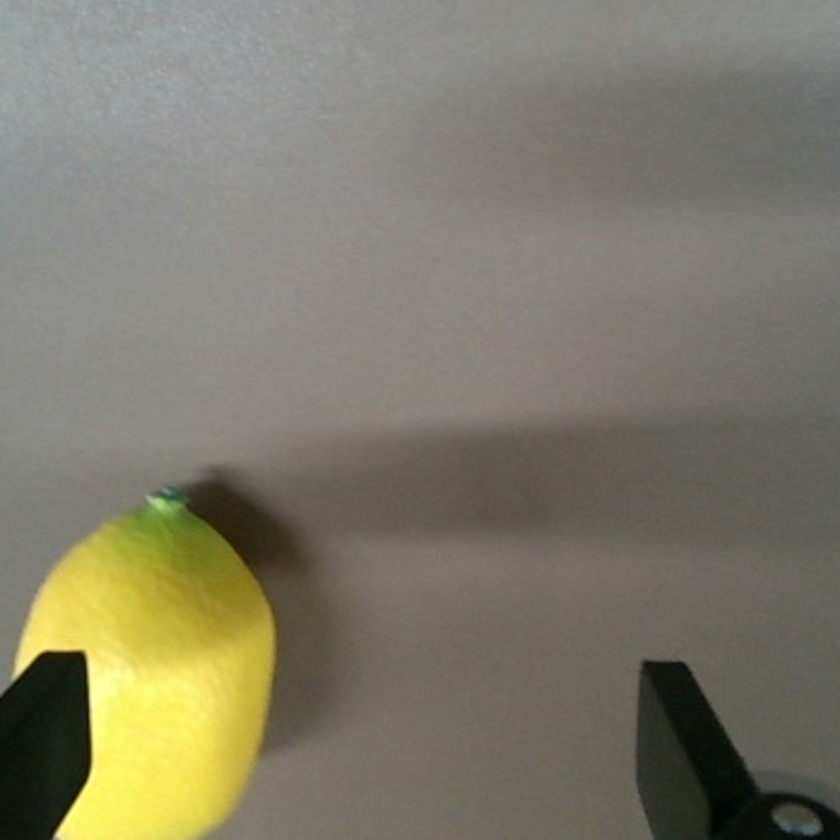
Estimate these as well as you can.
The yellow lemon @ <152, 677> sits 3 inches from the gripper's fingertips.
